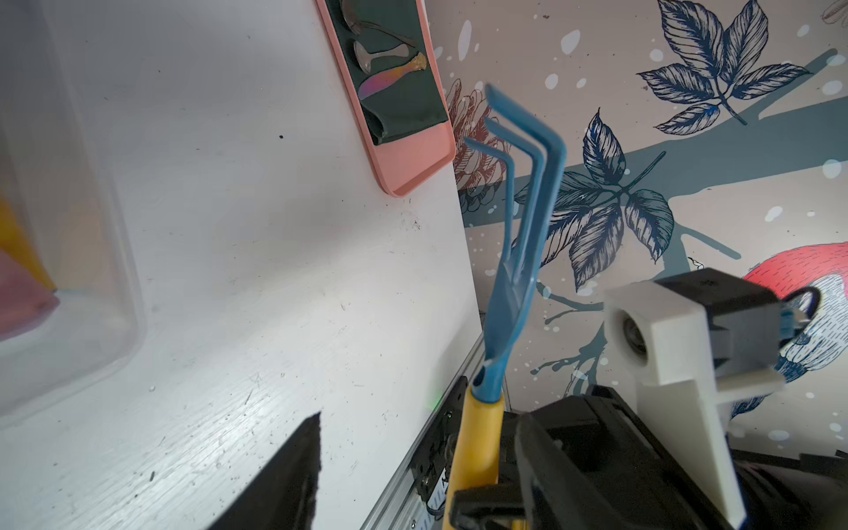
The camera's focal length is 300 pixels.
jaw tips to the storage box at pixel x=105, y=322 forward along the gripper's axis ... 8.2 centimetres
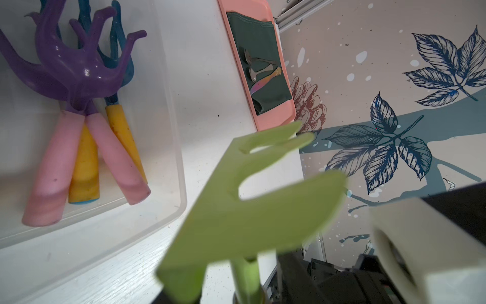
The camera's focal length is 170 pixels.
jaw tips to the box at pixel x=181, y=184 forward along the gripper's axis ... 16.9 centimetres
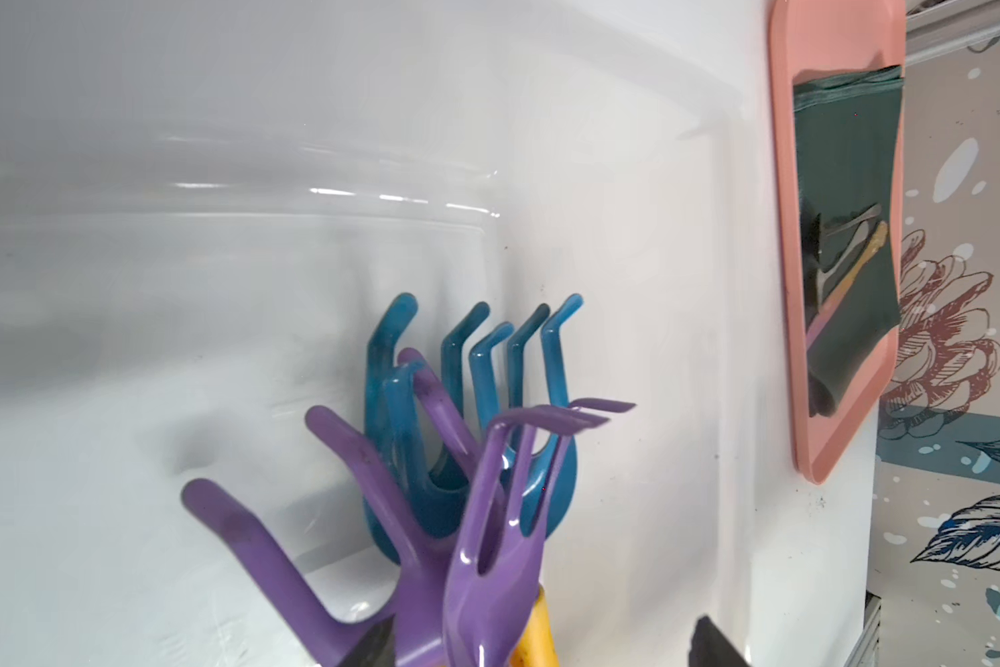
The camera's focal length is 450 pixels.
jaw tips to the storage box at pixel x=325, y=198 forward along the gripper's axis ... 8.7 centimetres
